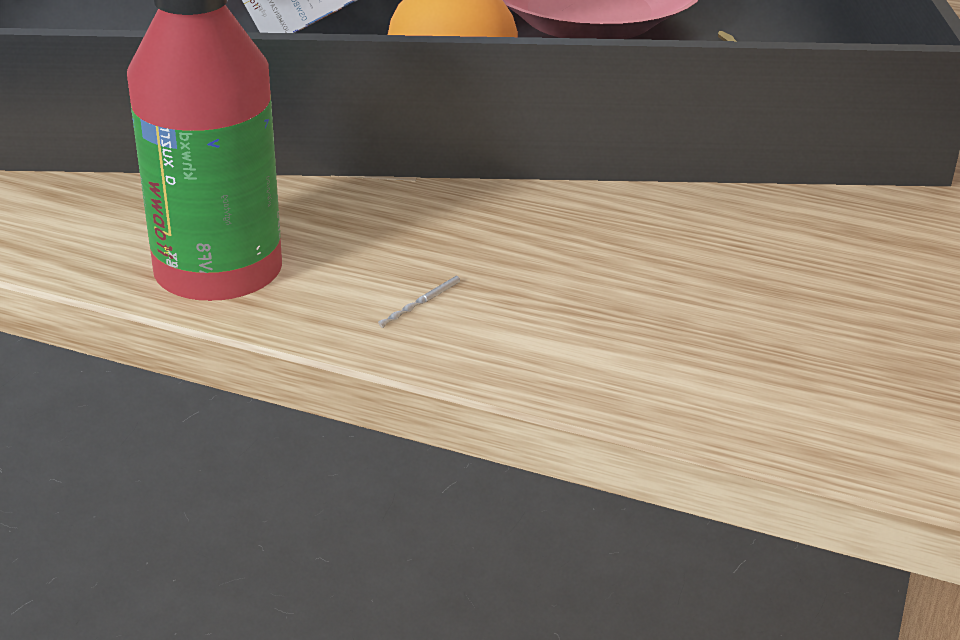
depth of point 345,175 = 729 mm
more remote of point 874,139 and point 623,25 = Point 623,25
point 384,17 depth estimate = 892 mm
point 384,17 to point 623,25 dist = 156 mm
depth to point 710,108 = 708 mm
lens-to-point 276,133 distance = 715 mm
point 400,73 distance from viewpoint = 696 mm
